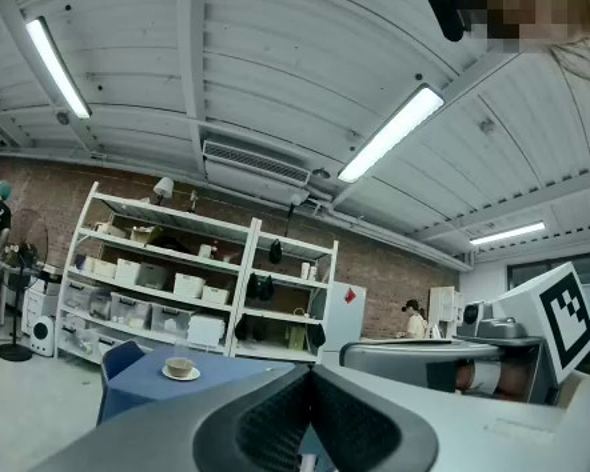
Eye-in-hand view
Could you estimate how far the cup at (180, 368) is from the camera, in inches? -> Approximately 24.0 inches
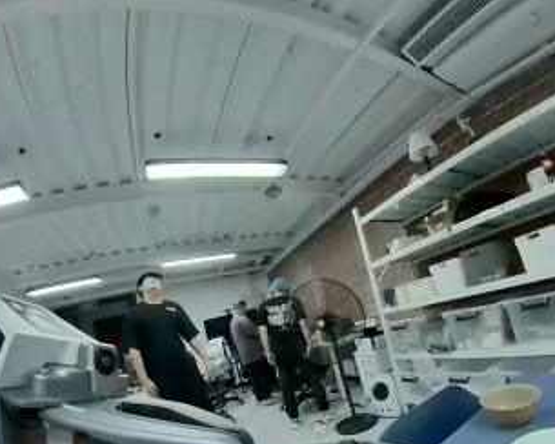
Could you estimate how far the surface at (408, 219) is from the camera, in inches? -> Approximately 100.5 inches
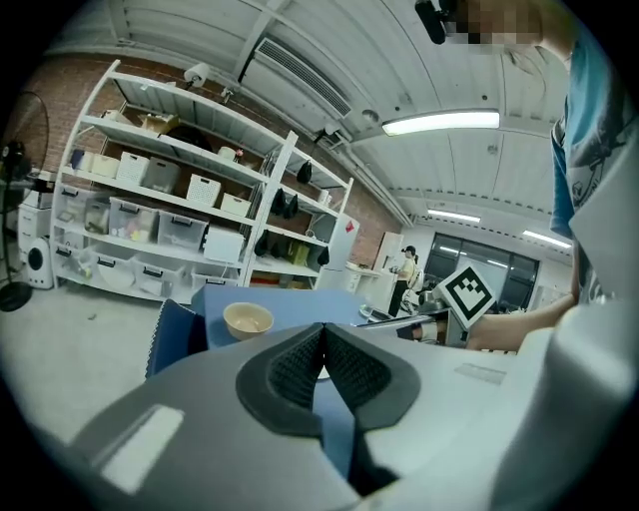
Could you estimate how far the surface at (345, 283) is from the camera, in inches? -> Approximately 103.7 inches
